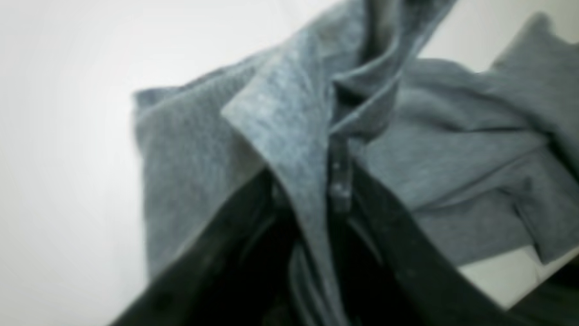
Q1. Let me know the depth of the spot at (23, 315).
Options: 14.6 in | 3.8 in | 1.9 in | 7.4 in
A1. 7.4 in

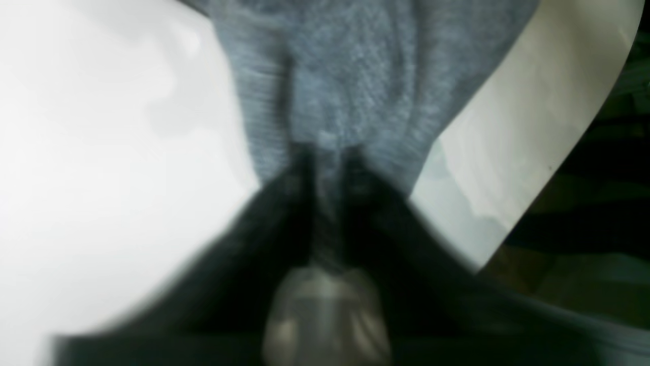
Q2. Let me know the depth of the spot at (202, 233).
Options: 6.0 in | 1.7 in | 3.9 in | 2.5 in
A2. 3.9 in

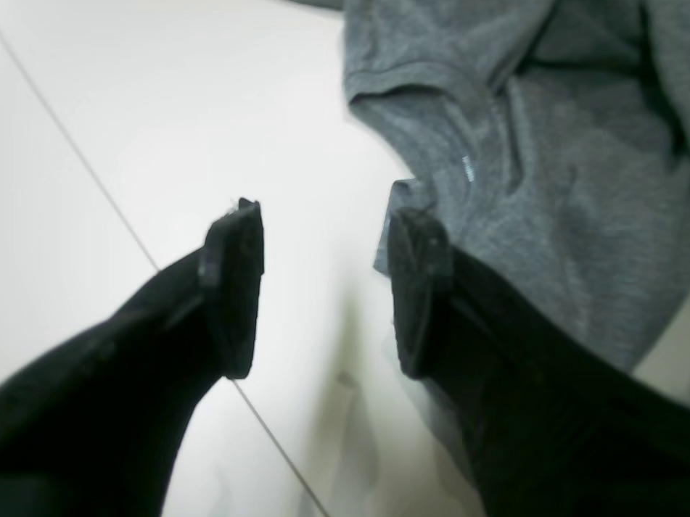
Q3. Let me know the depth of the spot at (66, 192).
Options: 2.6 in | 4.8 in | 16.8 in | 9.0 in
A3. 9.0 in

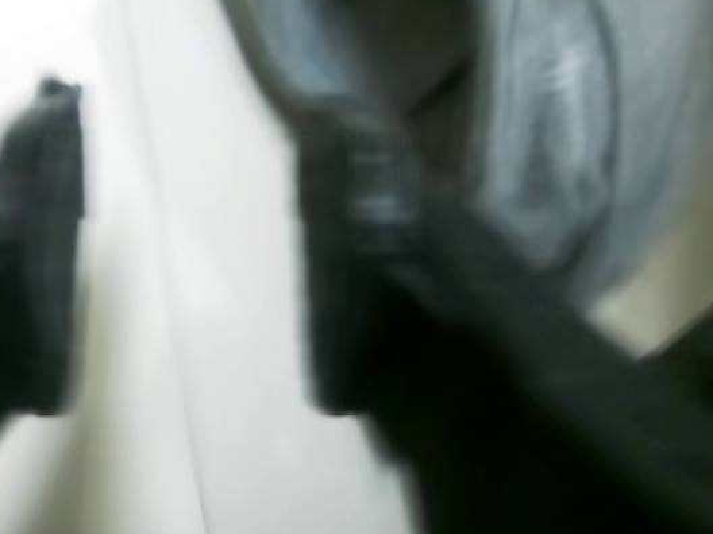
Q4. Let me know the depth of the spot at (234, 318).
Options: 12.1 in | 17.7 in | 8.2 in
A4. 8.2 in

